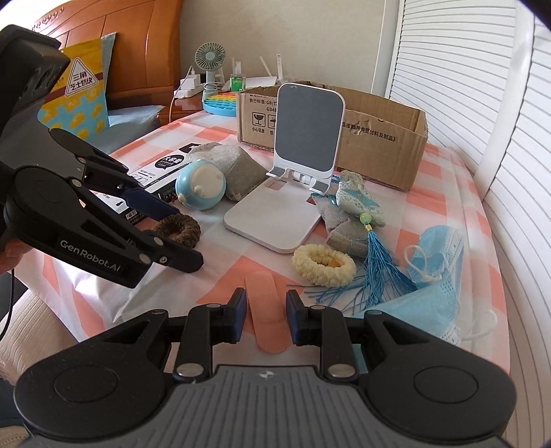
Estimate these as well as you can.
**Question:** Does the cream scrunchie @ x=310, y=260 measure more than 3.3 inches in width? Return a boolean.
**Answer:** False

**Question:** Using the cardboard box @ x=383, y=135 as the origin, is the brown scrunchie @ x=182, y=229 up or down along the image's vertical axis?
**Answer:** Down.

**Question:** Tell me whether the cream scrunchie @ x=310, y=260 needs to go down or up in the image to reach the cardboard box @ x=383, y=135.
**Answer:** Up.

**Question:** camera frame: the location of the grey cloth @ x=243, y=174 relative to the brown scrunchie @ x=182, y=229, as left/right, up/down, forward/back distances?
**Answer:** Right 1.8 inches, up 2.2 inches, forward 2.2 inches.

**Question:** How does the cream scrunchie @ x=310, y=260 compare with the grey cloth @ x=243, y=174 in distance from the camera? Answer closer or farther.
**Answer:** Closer.

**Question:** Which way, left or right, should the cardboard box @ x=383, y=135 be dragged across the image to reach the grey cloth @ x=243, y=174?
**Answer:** Left.

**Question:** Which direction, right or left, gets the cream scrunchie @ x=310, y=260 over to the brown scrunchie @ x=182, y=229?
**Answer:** Left.

